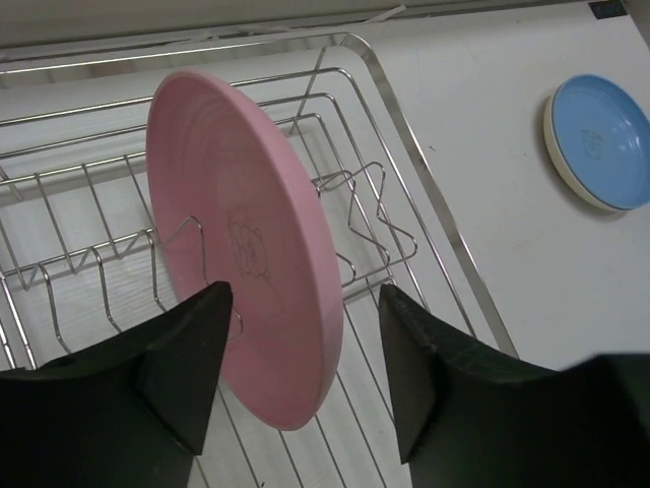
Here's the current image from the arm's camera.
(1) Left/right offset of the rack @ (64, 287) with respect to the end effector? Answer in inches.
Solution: I'd say 7.2 inches to the left.
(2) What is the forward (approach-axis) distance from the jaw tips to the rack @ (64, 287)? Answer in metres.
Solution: 0.080 metres.
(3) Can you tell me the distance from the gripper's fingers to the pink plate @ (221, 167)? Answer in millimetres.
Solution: I estimate 100 millimetres.
